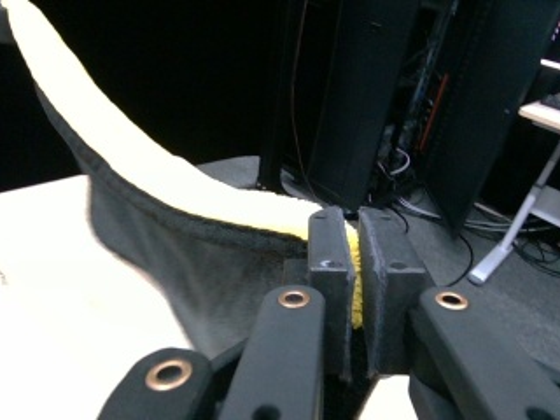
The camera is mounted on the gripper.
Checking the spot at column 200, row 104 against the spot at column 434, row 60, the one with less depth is the spot at column 200, row 104.
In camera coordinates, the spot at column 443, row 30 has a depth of 1.48 m.
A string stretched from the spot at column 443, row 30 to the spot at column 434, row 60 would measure 0.12 m.
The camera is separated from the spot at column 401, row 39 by 1.31 m.
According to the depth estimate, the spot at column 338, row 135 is 1.63 m from the camera.
